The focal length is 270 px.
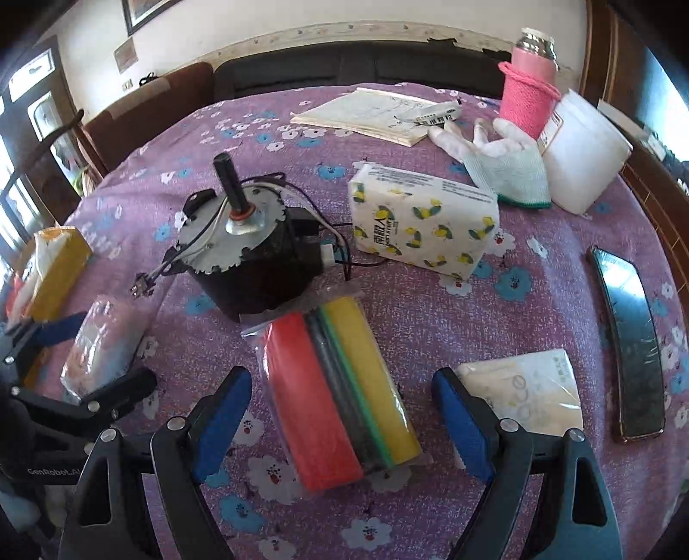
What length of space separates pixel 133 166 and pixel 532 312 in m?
0.599

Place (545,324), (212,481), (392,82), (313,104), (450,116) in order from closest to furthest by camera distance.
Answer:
(212,481), (545,324), (450,116), (313,104), (392,82)

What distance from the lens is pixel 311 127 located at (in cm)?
28.8

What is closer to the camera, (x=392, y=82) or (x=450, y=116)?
(x=450, y=116)

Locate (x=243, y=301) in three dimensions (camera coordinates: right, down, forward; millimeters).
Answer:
(-48, 2, 124)

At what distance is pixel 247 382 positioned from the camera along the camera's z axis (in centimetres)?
10.5

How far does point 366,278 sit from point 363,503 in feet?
0.386

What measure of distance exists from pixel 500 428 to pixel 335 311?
84mm

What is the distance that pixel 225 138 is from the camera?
31.2 centimetres

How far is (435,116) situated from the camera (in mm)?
250

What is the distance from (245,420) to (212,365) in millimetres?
36

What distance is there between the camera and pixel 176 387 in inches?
4.83

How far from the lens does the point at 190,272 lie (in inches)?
4.12

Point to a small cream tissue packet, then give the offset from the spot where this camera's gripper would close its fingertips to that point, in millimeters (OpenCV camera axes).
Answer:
(525, 396), offset (81, 7, -39)

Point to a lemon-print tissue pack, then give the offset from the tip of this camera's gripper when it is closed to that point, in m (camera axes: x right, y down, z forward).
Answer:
(426, 224), offset (0.040, -0.072, -0.009)

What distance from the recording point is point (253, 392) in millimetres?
121

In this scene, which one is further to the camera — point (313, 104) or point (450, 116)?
point (313, 104)

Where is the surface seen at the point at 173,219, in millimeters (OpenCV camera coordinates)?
(-159, -74, 208)

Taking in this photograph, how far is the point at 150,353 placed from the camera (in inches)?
5.33

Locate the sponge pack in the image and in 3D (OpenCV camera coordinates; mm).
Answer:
(339,400), at (0, 41, 99)

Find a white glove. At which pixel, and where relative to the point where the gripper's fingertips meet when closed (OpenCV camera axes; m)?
(504, 159), offset (0.139, -0.155, 0.043)
